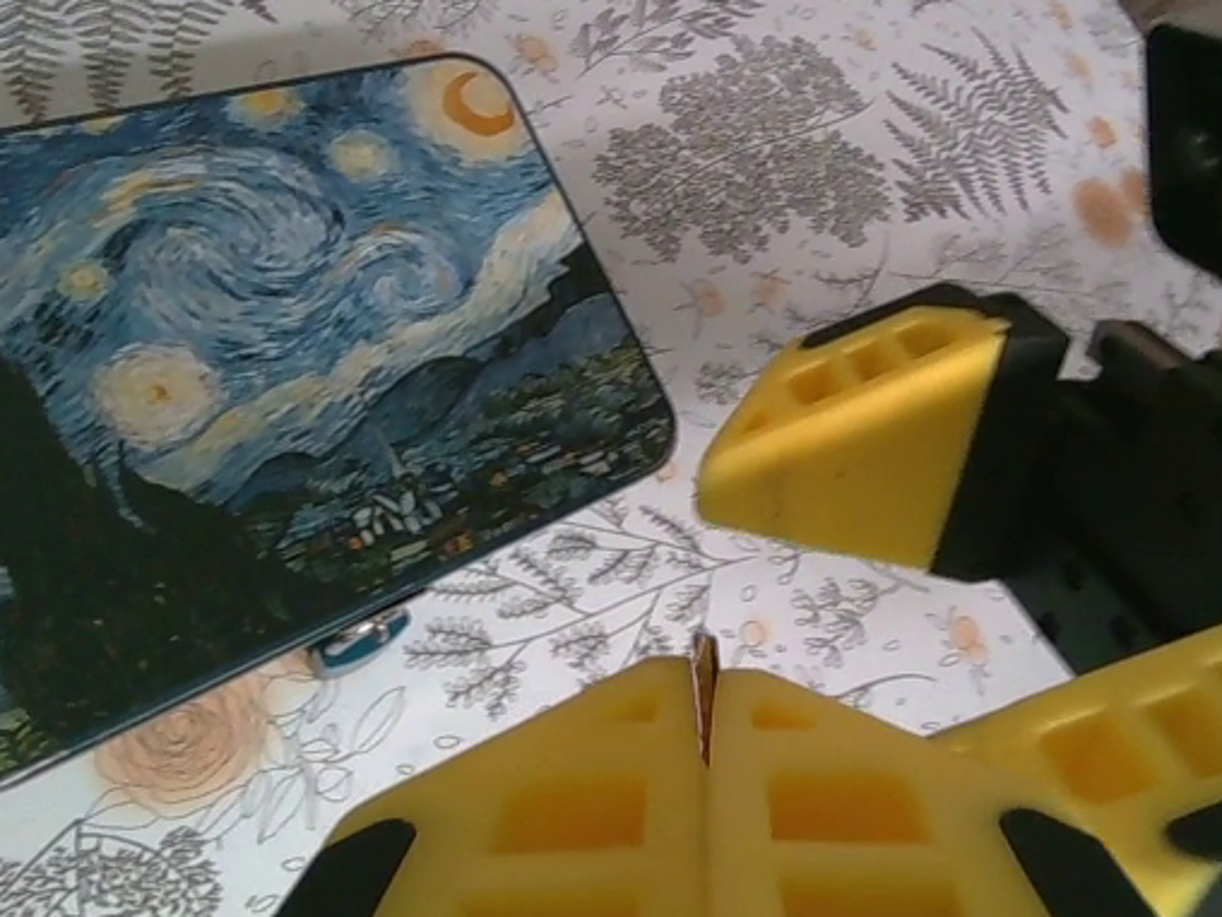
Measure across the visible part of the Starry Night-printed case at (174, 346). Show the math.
Real span ≈ 12.7 cm
Opposite edges: (70, 124), (312, 641)
Span in the image = sqrt((312 - 70)^2 + (641 - 124)^2) = 571 px
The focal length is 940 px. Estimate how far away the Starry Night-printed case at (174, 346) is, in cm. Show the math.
Distance from the camera = focal length * real span / span in the image = 940 * 12.7 / 571 = 20.9 cm
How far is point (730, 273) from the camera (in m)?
0.371
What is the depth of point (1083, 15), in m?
0.553
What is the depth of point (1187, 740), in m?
0.109
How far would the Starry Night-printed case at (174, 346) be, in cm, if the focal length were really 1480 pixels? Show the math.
Distance from the camera = focal length * real span / span in the image = 1480 * 12.7 / 571 = 32.9 cm
